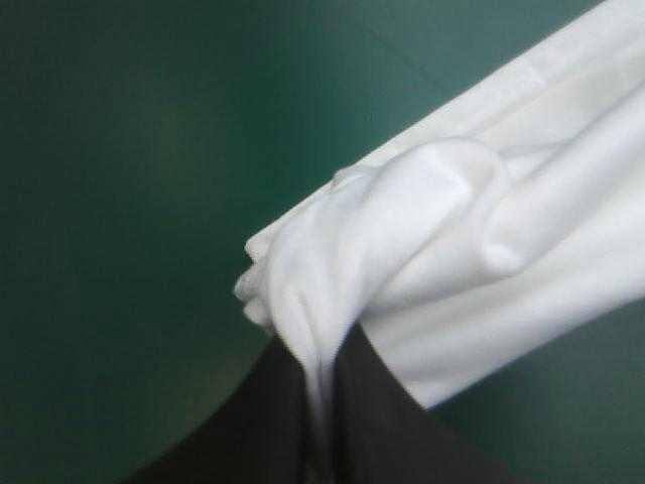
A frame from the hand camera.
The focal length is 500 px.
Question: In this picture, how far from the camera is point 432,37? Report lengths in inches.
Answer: about 10.0 inches

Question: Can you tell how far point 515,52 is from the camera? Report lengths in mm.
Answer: about 243 millimeters

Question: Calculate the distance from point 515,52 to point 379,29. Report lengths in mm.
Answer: about 69 millimeters

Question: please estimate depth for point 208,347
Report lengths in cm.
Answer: about 25.3 centimeters

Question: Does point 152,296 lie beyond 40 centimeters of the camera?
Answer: no

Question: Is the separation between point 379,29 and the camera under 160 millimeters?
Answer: no

